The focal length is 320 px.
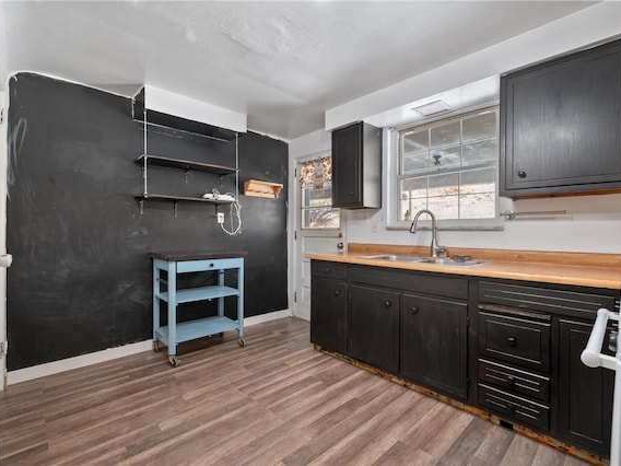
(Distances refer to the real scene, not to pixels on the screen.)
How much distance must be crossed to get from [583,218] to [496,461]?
1.55m

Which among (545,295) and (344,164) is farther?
(344,164)

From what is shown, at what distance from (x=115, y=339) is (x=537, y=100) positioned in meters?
3.70

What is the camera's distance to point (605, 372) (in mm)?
1555

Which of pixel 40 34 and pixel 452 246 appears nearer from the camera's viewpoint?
pixel 40 34

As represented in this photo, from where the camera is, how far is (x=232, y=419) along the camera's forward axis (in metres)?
1.89

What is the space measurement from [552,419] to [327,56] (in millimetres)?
2619

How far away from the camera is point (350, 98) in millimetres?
3071

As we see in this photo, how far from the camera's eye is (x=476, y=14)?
1.92 m

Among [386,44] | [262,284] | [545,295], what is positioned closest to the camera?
[545,295]

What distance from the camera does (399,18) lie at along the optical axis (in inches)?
76.0

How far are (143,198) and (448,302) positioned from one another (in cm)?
273

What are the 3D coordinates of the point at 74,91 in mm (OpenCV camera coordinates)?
(-1985, -1191, 2593)

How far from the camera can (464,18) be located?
1.95 metres

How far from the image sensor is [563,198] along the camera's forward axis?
2158 millimetres

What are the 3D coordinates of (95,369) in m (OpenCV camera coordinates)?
(-1.77, 1.12, 2.54)

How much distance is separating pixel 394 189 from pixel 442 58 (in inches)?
47.3

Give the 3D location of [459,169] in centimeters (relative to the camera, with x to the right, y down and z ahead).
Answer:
(128, -55, 277)

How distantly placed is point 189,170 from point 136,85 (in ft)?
2.85

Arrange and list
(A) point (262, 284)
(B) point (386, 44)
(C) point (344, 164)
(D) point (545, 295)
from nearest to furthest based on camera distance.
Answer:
1. (D) point (545, 295)
2. (B) point (386, 44)
3. (C) point (344, 164)
4. (A) point (262, 284)

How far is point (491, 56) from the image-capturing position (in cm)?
224

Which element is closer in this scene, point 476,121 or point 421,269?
point 421,269

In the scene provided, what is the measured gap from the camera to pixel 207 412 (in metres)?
1.95
